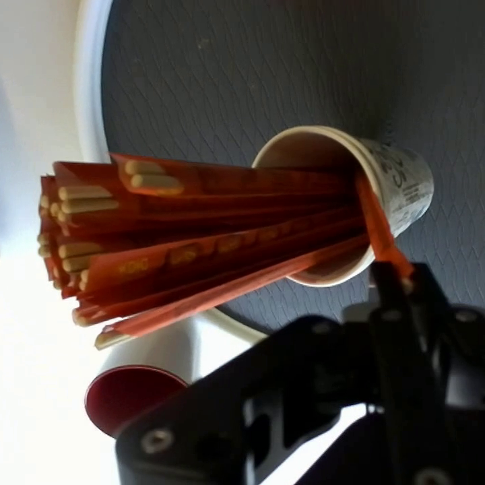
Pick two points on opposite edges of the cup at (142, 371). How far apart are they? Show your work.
True size ≈ 10.1 cm
Opposite edges: (86, 411), (196, 335)
Apparent size = sqrt((196 - 86)^2 + (411 - 335)^2) = 134 px
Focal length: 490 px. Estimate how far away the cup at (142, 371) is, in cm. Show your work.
Distance = focal length * true size / apparent size = 490 * 10.1 / 134 = 36.9 cm
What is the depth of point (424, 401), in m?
0.089
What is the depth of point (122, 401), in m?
0.381
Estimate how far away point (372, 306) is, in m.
0.145
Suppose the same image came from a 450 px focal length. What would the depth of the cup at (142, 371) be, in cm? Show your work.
Distance = focal length * true size / apparent size = 450 * 10.1 / 134 = 33.9 cm
